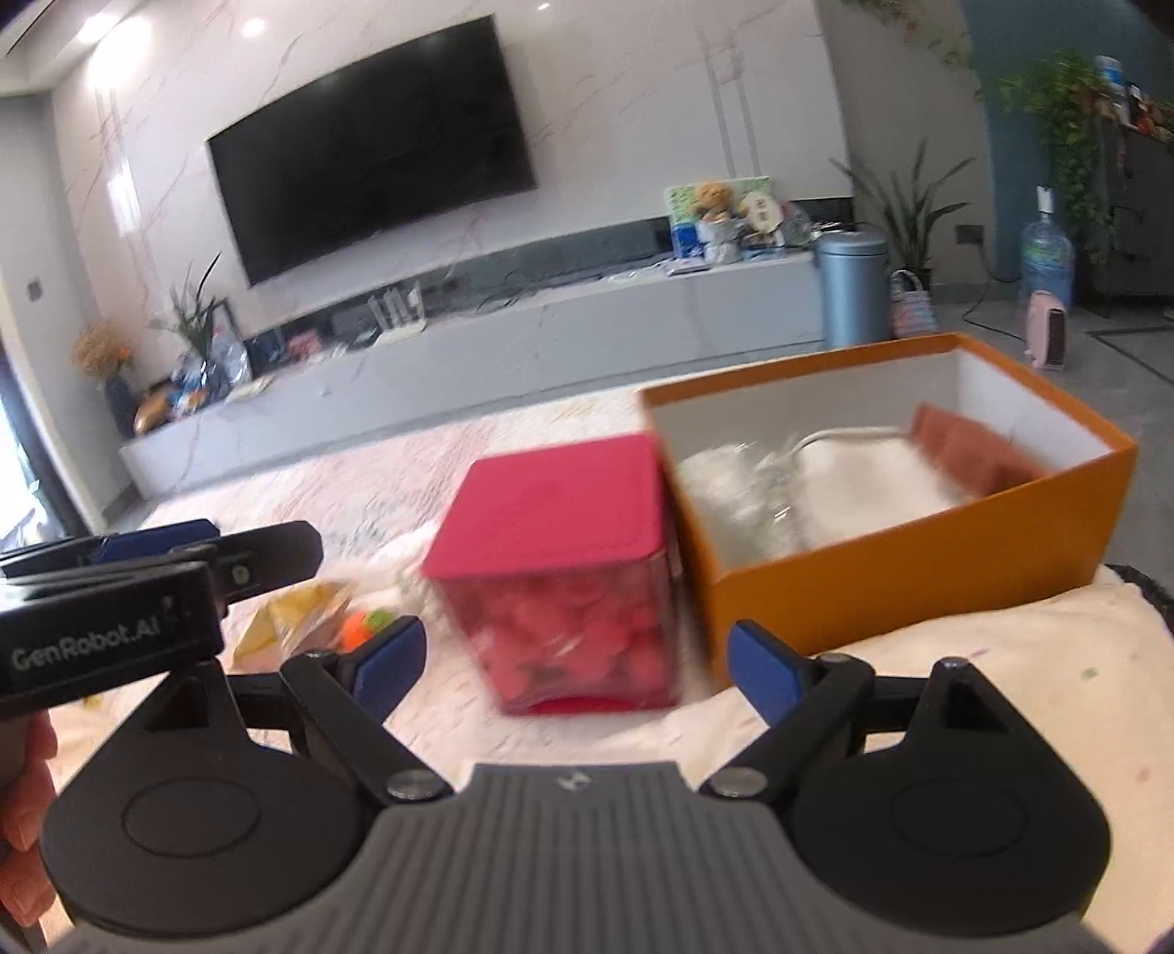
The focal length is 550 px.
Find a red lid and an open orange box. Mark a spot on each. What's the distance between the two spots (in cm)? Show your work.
Red lid: at (558, 559), depth ≈ 24.2 cm
Open orange box: at (918, 566), depth ≈ 21.5 cm
Difference in the image plane ≈ 16.3 cm
Depth difference = 24.2 - 21.5 = 2.7 cm
Straight-line distance = √(difference in the image plane² + depth difference²) = √(16.3² + 2.7²) = 16.5 cm
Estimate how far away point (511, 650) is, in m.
0.281
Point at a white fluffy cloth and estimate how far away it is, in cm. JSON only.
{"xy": [866, 485], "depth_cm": 30.6}
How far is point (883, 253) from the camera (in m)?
1.371
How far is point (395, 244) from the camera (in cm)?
178.9
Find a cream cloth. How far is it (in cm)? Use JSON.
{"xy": [1028, 661], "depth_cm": 12.5}
